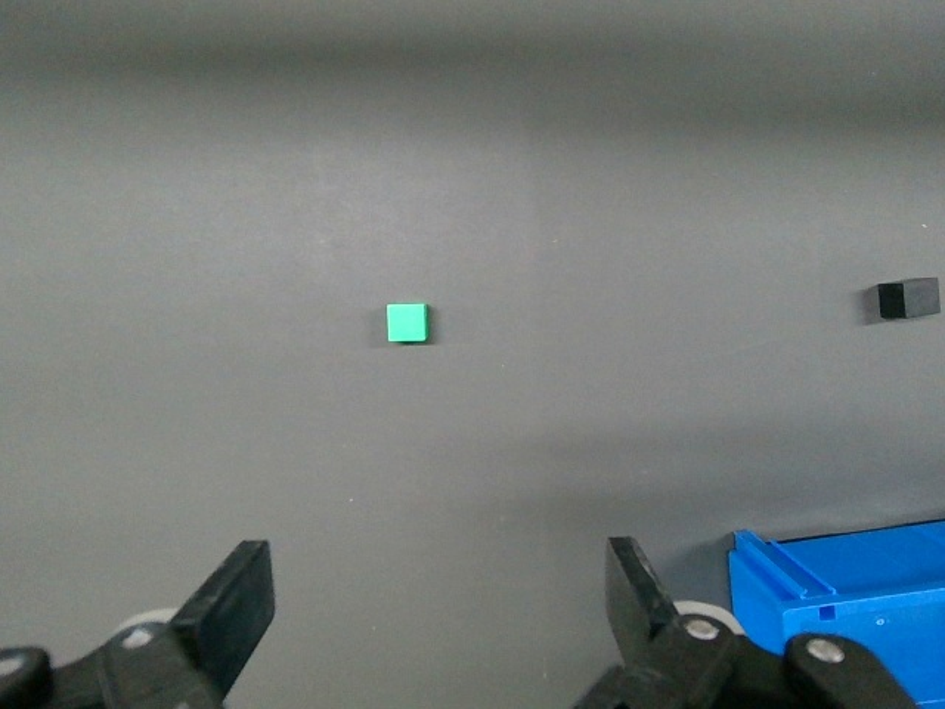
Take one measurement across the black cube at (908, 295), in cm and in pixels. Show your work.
True size ≈ 3.7 cm
Opposite edges: (907, 279), (911, 317)
Apparent size = sqrt((911 - 907)^2 + (317 - 279)^2) = 38 px
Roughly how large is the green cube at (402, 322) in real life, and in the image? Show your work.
True size ≈ 3.8 cm
Opposite edges: (387, 322), (427, 322)
Apparent size = 427 - 387 = 40 px
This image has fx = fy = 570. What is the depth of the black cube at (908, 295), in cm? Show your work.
Depth = focal length * true size / apparent size = 570 * 3.7 / 38 = 55.5 cm
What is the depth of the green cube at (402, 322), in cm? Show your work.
Depth = focal length * true size / apparent size = 570 * 3.8 / 40 = 54.1 cm
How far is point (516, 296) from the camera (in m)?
0.574
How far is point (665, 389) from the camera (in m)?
0.585
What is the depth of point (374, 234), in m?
0.567
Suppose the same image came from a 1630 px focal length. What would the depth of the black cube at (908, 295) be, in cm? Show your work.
Depth = focal length * true size / apparent size = 1630 * 3.7 / 38 = 158.7 cm
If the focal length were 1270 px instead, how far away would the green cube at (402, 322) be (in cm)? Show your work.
Depth = focal length * true size / apparent size = 1270 * 3.8 / 40 = 120.7 cm
